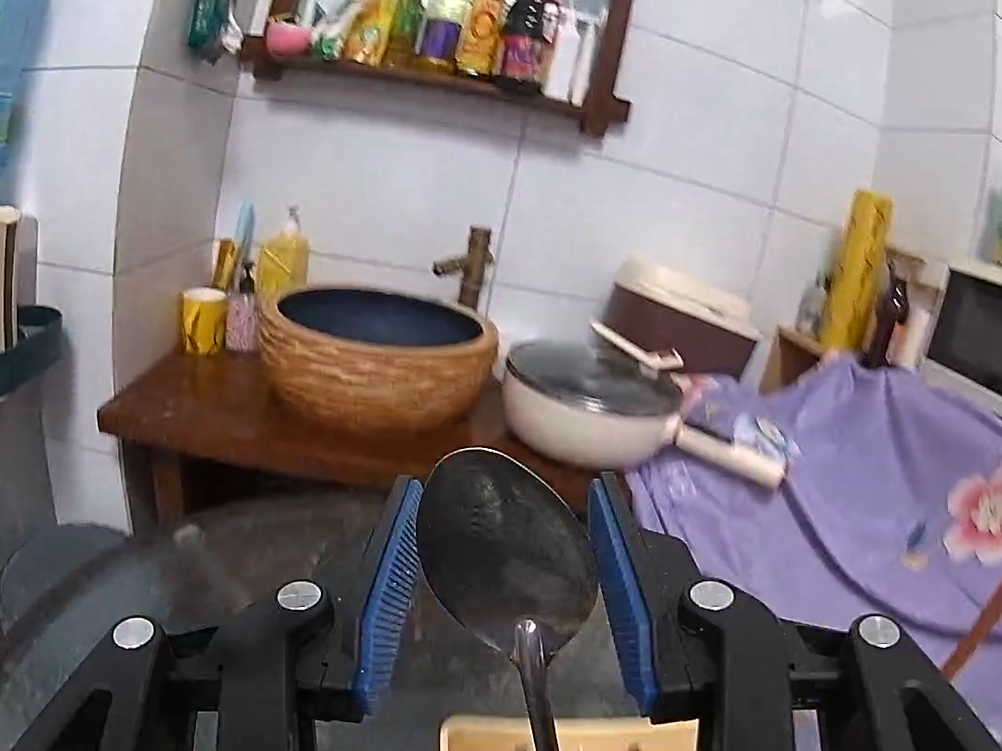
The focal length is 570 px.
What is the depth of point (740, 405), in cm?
88.3
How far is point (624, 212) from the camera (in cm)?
115.5
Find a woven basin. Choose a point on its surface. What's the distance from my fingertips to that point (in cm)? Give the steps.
Where the fingertips would meet: pixel (507, 490), depth ~ 13.1 cm
Woven basin: pixel (362, 360), depth ~ 72.5 cm
Forward = object depth - fingertip depth = 72.5 - 13.1 = 59.4 cm
Right of the fingertips ~ -18.9 cm
Down from the fingertips ~ -1.1 cm
Distance = sqrt(forward**2 + right**2 + down**2) = sqrt(59.4**2 + (-18.9)**2 + (-1.1)**2) = 62.3 cm
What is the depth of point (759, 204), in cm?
118.6
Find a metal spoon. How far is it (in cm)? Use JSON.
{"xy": [507, 558], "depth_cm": 11.9}
